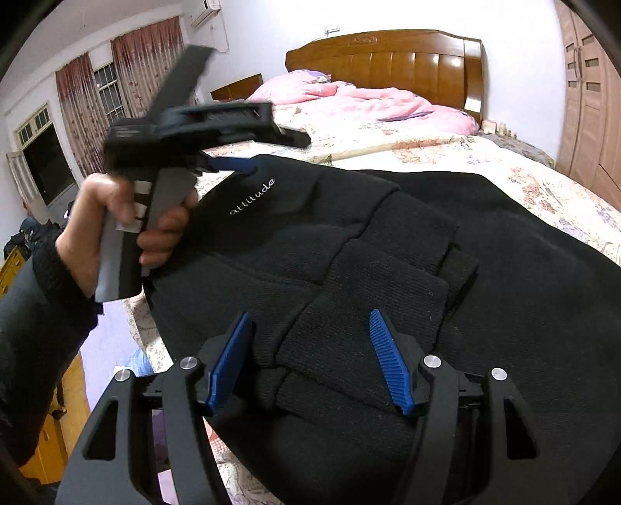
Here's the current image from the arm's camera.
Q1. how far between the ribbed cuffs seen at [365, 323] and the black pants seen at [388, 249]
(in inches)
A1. 2.0 in

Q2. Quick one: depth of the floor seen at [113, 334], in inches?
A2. 10.6 in

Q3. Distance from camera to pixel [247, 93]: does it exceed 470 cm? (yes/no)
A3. no

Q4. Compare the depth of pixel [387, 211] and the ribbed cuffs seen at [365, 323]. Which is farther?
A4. pixel [387, 211]

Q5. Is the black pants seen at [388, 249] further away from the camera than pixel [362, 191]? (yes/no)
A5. no

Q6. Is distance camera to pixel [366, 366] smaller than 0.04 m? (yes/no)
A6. no

